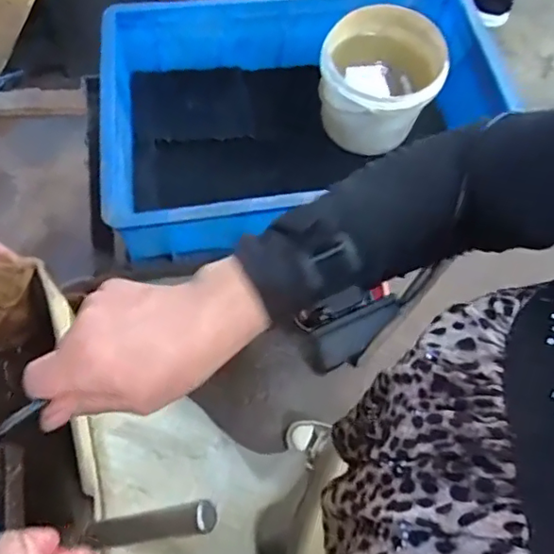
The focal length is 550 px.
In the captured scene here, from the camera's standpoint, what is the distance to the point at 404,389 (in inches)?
12.02

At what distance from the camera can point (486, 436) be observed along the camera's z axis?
0.848 ft

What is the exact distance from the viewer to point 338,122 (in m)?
0.774

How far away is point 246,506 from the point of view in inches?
24.42

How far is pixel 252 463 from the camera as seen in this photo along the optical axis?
672 millimetres

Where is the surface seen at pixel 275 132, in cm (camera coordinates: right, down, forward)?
(-0.4, -22.2, 83.0)

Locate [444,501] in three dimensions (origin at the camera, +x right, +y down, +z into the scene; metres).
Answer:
(0.070, 0.095, 0.261)

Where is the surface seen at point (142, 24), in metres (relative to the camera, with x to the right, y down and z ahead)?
(-0.188, -0.353, 0.722)

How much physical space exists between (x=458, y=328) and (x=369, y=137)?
21.02 inches

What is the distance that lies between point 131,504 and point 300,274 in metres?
0.324

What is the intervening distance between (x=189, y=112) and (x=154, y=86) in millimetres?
84

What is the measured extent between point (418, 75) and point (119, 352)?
678 millimetres

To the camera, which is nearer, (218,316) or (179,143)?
(218,316)

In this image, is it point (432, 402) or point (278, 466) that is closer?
point (432, 402)

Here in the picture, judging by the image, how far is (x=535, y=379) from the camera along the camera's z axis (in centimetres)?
26.2

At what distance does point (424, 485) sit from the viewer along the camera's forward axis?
26.9 centimetres

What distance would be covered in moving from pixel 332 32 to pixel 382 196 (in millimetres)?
457

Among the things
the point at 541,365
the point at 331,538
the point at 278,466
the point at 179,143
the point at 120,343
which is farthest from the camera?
the point at 179,143

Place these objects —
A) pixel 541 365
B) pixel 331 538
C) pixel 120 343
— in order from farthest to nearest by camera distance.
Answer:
pixel 331 538, pixel 120 343, pixel 541 365

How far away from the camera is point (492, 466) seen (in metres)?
0.253

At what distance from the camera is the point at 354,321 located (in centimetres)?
37.1

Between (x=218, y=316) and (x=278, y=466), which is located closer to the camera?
(x=218, y=316)

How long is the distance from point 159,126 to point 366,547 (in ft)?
2.114
